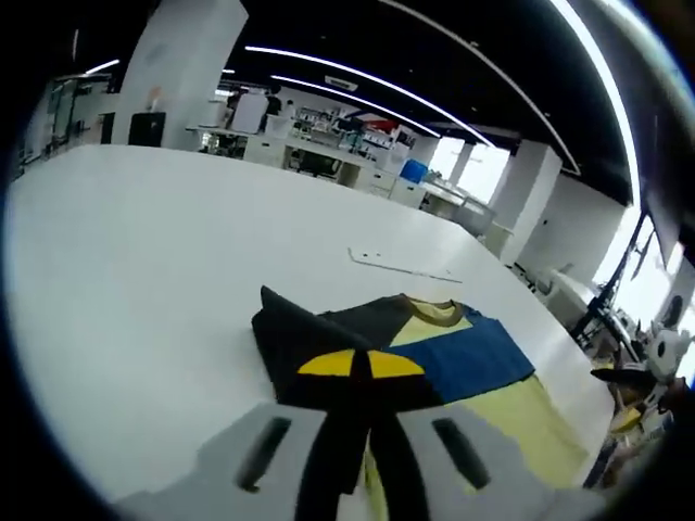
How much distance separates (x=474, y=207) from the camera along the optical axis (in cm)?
257.4

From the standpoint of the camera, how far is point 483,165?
5.088 meters

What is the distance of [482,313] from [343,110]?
719.5 centimetres

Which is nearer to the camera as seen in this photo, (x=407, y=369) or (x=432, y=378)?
(x=407, y=369)

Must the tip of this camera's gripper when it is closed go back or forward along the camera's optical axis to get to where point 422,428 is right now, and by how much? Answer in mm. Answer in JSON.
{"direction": "back", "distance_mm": 74}

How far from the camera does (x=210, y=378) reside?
150 mm

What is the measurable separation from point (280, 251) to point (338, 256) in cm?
10.8

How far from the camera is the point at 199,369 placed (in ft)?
0.496

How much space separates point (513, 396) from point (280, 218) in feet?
1.793

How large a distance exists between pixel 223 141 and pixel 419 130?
598.4cm

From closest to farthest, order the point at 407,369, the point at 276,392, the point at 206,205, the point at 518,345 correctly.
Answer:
1. the point at 407,369
2. the point at 276,392
3. the point at 518,345
4. the point at 206,205

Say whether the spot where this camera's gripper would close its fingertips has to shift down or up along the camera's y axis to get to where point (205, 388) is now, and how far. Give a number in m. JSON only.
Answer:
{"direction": "down", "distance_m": 0.065}

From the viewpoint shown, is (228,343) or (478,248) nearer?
(228,343)

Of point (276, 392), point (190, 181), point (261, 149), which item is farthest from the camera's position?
point (261, 149)

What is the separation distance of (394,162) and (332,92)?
16.765 ft

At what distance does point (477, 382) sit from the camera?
244 mm

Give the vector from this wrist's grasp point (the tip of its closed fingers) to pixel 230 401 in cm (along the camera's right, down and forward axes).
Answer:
(-10.5, 7.3, 1.8)

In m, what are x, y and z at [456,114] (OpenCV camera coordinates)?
(2.453, -3.492, 4.532)

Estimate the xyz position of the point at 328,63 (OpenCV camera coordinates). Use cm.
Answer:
(-61.3, -398.0, 349.6)

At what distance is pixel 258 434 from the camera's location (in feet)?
0.150

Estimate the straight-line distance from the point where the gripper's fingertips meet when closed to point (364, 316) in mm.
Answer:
179

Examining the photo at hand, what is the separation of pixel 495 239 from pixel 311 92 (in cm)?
627.5

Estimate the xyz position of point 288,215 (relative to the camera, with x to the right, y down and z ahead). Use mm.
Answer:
(-159, -90, 502)

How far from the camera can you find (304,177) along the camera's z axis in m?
0.871

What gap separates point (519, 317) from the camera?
0.469 meters

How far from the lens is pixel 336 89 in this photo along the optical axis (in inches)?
206.25

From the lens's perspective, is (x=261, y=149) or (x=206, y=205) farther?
(x=261, y=149)
